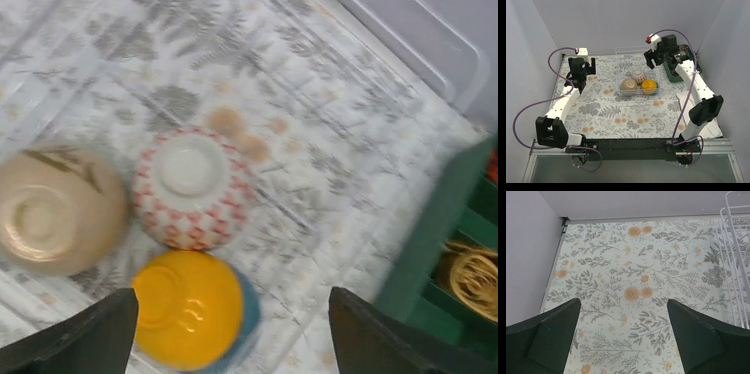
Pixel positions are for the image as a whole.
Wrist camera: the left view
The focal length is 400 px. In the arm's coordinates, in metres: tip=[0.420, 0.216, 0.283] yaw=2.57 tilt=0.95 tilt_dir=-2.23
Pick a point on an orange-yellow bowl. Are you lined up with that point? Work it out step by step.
Orange-yellow bowl: at (186, 306)
Spot straight below the gripper: (205, 283)
Gap right in the picture ≈ -0.016 m
Gap up in the picture ≈ -0.018 m
Picture right, in the arm's axes = (cos(yaw), sin(yaw)) = (cos(2.57), sin(2.57)) = (-0.841, 0.541)
Picture up, in the arm's axes = (-sin(yaw), cos(yaw)) = (-0.541, -0.841)
Move = gap right × picture right + gap up × picture up = -0.016 × (-0.841, 0.541) + (-0.018) × (-0.541, -0.841) = (0.023, 0.006) m
New position = tip + move = (0.420, 0.216) + (0.023, 0.006) = (0.443, 0.222) m
Length of the move = √(0.023² + 0.006²) = 0.024 m
Lined up (within 0.02 m)? 0.024 ≥ 0.02, so no
